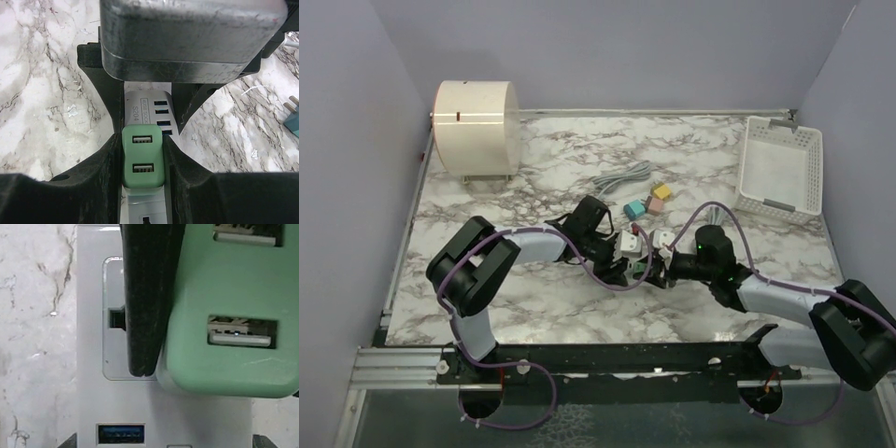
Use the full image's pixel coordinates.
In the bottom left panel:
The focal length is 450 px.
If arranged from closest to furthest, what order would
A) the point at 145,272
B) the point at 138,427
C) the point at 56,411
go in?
1. the point at 145,272
2. the point at 138,427
3. the point at 56,411

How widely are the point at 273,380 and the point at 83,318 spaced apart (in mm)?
68

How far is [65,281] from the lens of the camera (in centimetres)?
17.4

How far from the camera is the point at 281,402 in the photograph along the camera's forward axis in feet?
0.537

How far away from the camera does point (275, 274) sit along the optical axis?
76 mm

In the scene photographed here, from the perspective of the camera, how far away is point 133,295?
0.074 metres

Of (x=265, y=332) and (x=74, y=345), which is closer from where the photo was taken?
(x=265, y=332)

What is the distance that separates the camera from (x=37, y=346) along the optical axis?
0.551 feet

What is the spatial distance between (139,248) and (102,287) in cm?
6.3

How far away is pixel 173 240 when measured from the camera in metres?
0.066

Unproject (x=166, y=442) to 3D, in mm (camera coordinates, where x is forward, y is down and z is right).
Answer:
(122, 29, 5)

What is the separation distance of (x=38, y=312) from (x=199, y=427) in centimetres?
8.0

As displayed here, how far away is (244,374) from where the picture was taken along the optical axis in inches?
2.99

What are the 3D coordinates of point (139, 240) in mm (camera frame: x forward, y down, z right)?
(66, -13, -1)

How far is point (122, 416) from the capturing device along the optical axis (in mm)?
124

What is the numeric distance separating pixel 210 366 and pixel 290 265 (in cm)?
2.2

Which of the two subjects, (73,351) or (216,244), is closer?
(216,244)

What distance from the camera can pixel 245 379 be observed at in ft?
0.249

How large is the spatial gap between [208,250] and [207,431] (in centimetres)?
6.1

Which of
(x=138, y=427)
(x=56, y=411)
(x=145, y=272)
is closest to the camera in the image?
(x=145, y=272)

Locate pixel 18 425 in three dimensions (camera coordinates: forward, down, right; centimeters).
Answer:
(16.1, 3.2, -4.6)

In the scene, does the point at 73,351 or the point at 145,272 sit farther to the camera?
the point at 73,351
